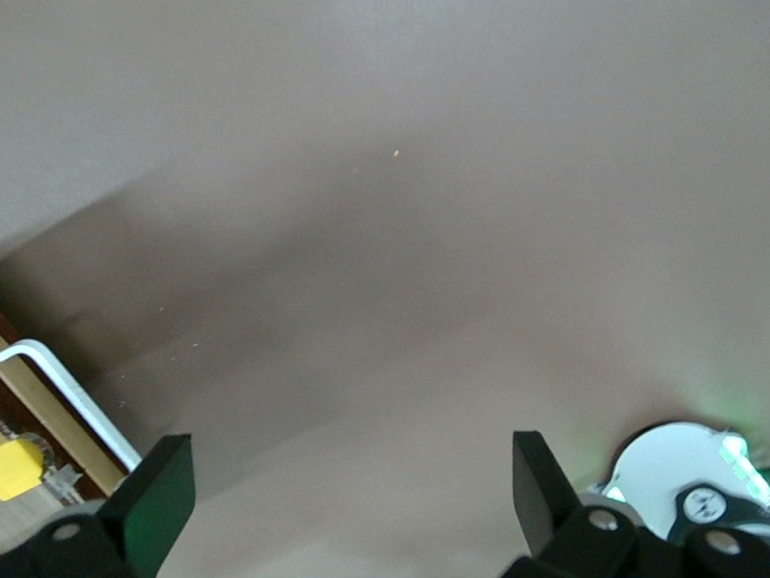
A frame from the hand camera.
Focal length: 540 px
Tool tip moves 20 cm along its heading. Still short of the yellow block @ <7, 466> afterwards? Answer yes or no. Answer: Yes.
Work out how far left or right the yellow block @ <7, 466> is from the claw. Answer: Left by 309 mm.
